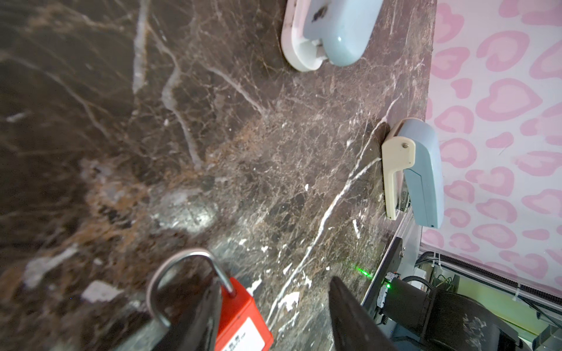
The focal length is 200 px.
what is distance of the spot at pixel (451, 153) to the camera ~451 millimeters.
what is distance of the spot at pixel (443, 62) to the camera ~382 millimeters.
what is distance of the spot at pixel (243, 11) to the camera ~91 millimeters.
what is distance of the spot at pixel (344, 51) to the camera ~91 millimeters.
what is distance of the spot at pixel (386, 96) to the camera ~226 millimeters.
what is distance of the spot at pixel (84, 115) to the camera ~61 millimeters.
